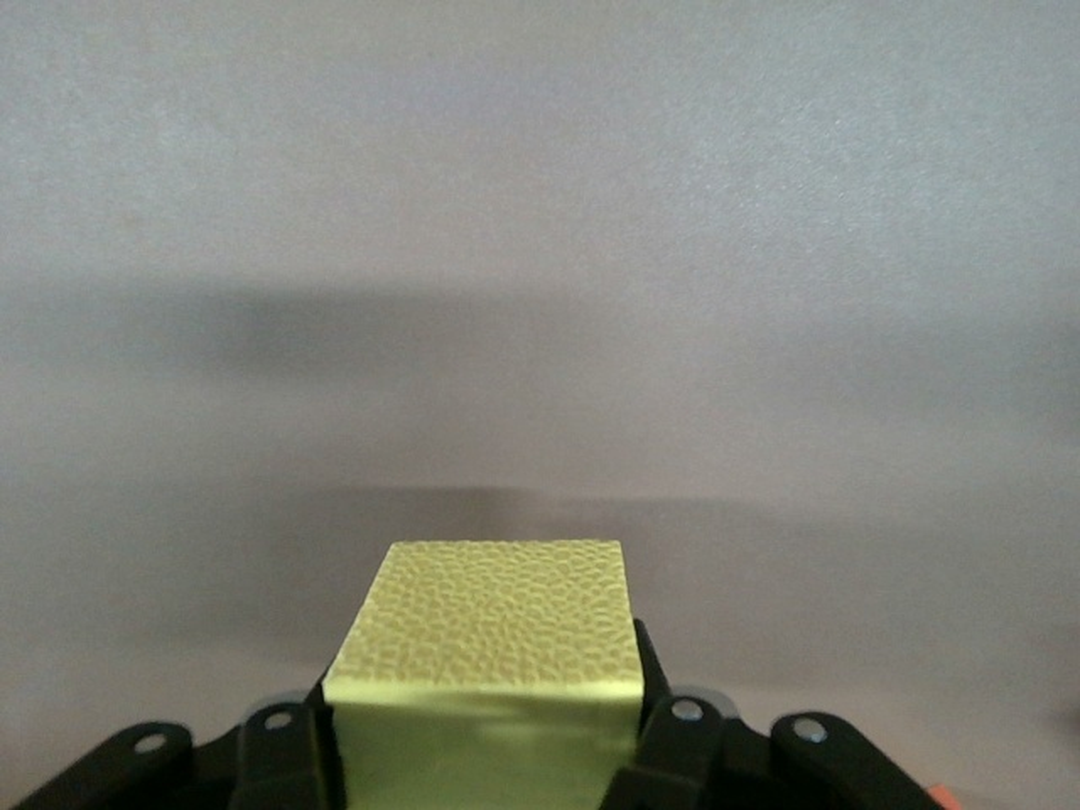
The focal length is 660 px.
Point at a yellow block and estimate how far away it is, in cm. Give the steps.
Location: (481, 684)
Endpoints: (328, 674), (640, 674)
Span in pixels = 640 - 328 = 312 px
True span ≈ 5.6 cm
Distance from the camera = focal length · true span / span in pixels = 660 · 5.6 / 312 = 11.8 cm
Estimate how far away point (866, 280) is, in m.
0.212
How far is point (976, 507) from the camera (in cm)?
22.9
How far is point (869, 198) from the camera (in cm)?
20.6
